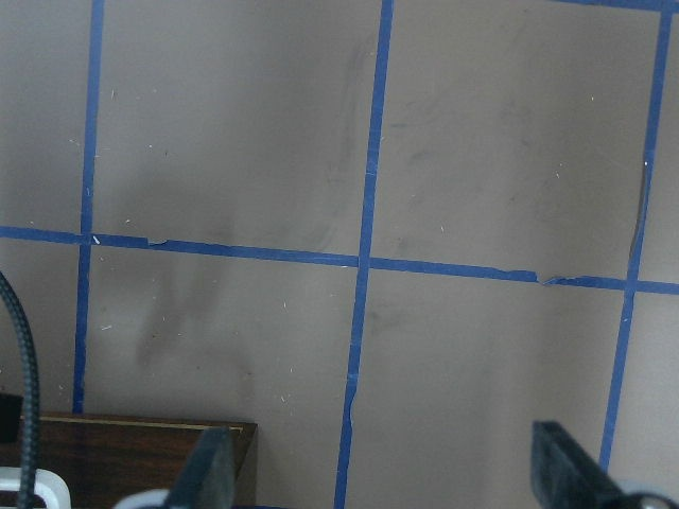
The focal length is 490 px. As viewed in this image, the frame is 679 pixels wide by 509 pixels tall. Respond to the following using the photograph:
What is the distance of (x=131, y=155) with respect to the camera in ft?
1.386

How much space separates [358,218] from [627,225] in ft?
0.773

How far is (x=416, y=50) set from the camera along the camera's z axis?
415 mm

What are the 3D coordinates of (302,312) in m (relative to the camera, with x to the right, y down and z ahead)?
(-0.033, 0.049, 0.436)

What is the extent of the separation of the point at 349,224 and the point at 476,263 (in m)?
0.117

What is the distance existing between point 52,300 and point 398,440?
1.092 ft

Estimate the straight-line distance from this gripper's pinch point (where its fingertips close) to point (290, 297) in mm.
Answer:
281

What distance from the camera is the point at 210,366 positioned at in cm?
44.0

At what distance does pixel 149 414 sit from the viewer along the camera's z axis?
444 mm

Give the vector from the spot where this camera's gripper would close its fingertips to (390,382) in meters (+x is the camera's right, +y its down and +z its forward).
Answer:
(0.033, 0.055, 0.281)

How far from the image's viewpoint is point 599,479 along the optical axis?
0.366ft

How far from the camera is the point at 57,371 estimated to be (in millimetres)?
440

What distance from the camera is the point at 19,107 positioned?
16.46 inches

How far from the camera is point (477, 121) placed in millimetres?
421

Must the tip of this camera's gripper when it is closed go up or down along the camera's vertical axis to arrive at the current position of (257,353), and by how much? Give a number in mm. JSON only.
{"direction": "down", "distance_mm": 29}

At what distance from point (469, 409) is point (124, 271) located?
0.330 metres

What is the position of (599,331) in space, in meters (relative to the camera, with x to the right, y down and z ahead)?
(0.231, 0.067, 0.438)

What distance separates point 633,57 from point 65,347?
55.4 centimetres

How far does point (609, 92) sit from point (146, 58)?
394 mm

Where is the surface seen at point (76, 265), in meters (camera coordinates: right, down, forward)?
(-0.231, 0.008, 0.431)

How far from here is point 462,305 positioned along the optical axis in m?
0.436

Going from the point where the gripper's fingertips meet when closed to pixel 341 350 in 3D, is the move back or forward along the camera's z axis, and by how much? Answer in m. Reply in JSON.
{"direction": "forward", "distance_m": 0.279}
